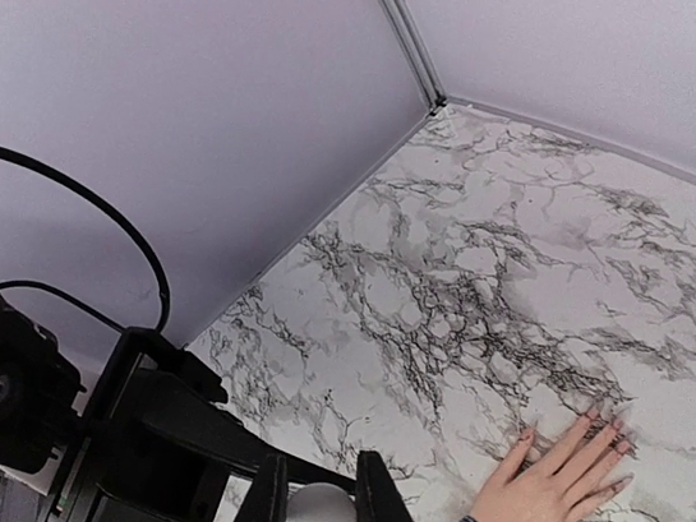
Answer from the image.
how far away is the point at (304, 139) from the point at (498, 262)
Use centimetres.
36.9

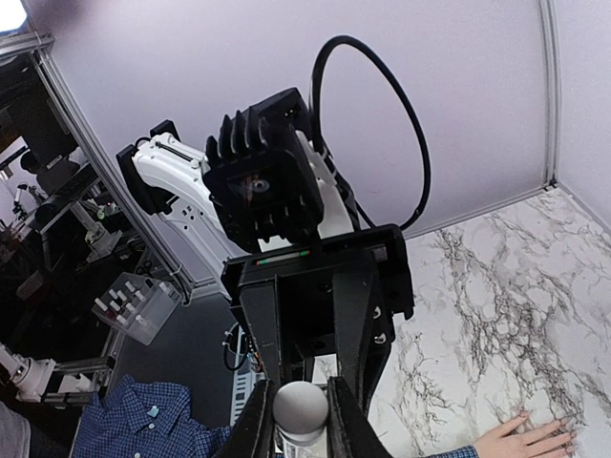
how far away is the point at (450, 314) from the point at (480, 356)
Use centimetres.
10.3

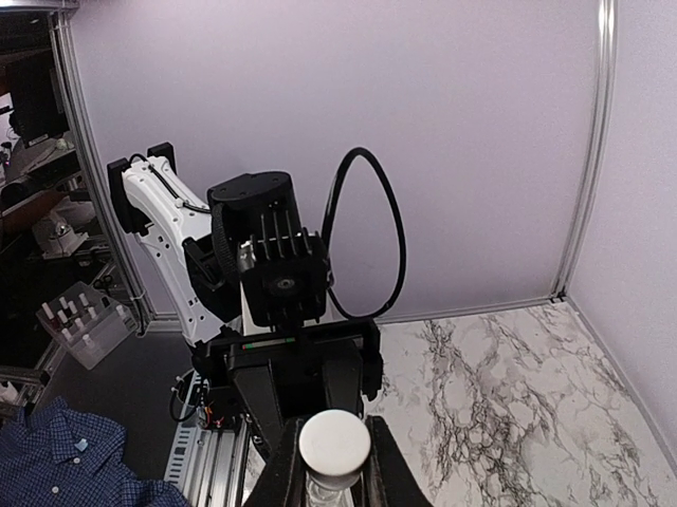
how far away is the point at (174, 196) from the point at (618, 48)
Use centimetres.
82.5

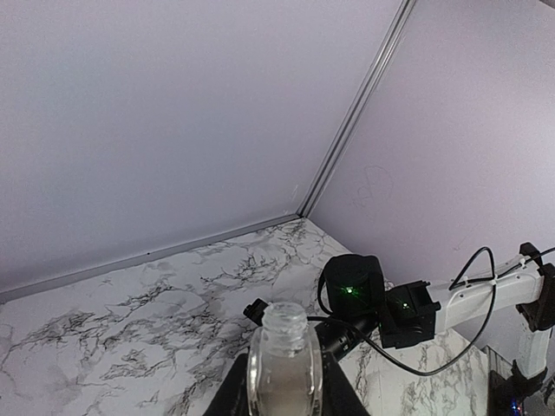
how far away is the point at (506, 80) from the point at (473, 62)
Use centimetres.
10.0

